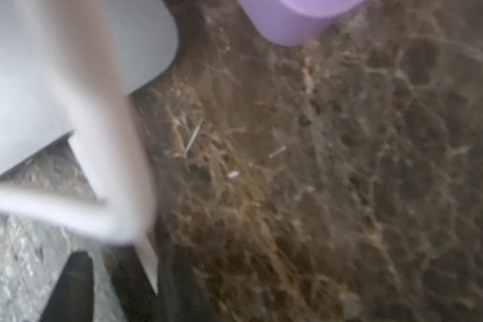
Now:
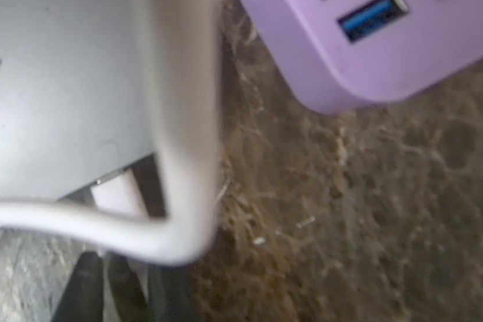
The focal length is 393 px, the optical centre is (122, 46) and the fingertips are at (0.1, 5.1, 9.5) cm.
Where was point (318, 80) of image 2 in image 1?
[269, 6]
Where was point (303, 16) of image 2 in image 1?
out of view
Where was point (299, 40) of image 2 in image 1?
out of view
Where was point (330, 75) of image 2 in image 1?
out of view
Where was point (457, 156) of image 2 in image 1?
[420, 73]
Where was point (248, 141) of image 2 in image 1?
[217, 81]
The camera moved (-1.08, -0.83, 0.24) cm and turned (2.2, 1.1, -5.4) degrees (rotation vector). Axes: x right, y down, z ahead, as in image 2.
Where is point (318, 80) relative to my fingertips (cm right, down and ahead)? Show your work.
Same point in image 1: (269, 6)
Lens distortion: small
Corrected for the turn = (269, 6) rotated by (-2.2, -1.1, 5.4) degrees = (262, 35)
Parallax in x = 262 - 318 = -56 px
Pixels from centre = 262 - 122 = 140 px
Depth = (focal length * move right - pixels from centre * move ahead) / parallax = (393 * (-1.08) - 140 * 0.24) / (-56) = (-424.44 - 33.6) / (-56) = -458.04 / (-56) = 8.2 cm
Right of the camera = (x - centre x) * depth / focal length = (318 - 122) * 8.2 / 393 = 4.1 cm
Down from the camera = (y - centre y) * depth / focal length = (80 - 46) * 8.2 / 393 = 0.7 cm
From the fingertips = (right, down, depth) - fingertips = (4.1, 0.7, 8.2) - (0.1, 5.1, 9.5) = (4.0, -4.4, -1.3) cm
Would the fingertips close on that exact spot? no
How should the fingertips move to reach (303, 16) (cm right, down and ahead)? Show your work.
Same point in image 1: out of view, so can't triangulate
Estimated depth ~ 7.8 cm
Right of the camera = (x - centre x) * depth / focal length = (303 - 122) * 7.8 / 393 = 3.6 cm
Down from the camera = (y - centre y) * depth / focal length = (16 - 46) * 7.8 / 393 = -0.6 cm
From the fingertips = (right, down, depth) - fingertips = (3.6, -0.6, 7.8) - (0.1, 5.1, 9.5) = (3.5, -5.7, -1.7) cm
Would the fingertips close on that exact spot? no
